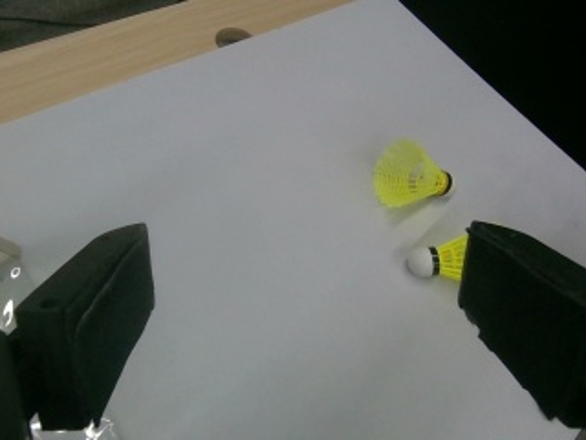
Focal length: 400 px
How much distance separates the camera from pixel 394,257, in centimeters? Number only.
37.7
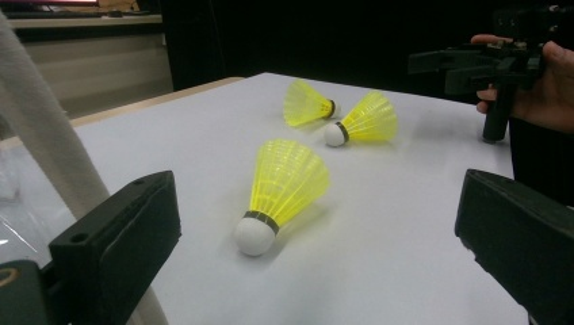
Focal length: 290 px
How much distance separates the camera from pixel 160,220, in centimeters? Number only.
7.8
